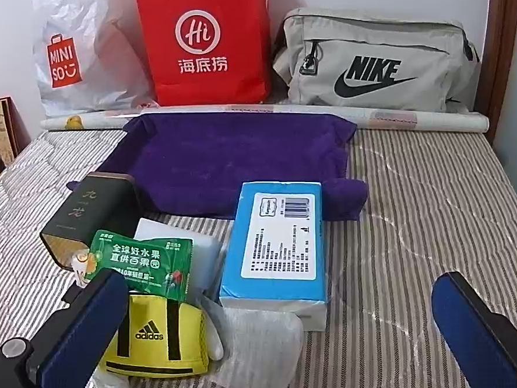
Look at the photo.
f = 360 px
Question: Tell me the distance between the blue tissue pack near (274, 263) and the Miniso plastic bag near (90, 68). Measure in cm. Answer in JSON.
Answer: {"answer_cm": 52.7}

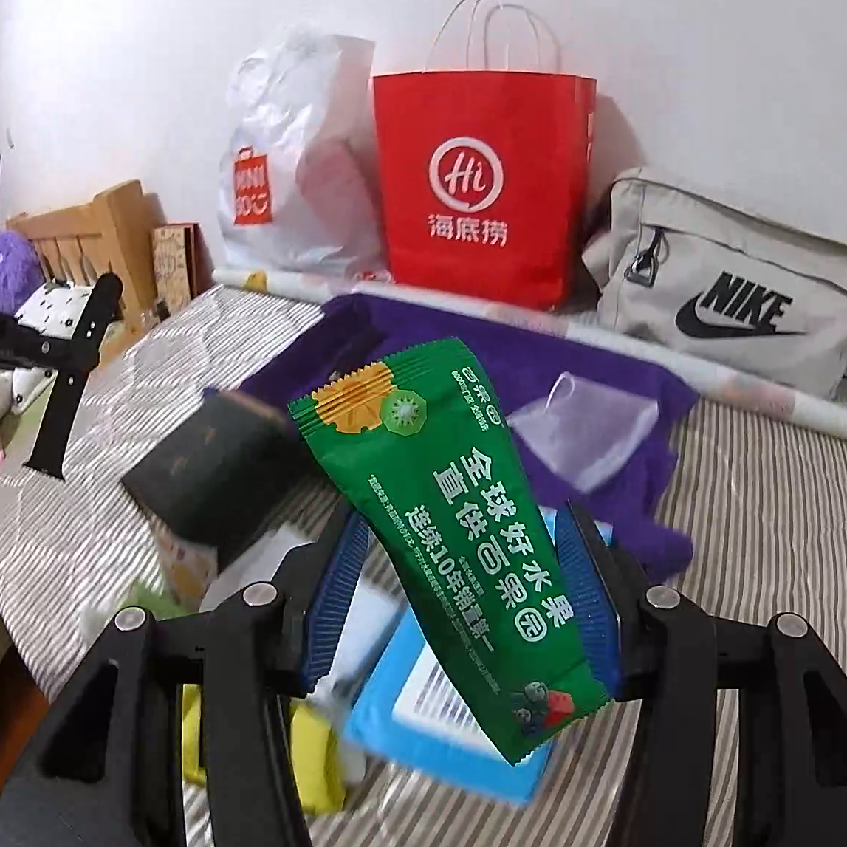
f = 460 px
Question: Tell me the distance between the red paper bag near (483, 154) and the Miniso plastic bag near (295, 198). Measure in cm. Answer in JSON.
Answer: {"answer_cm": 22.7}

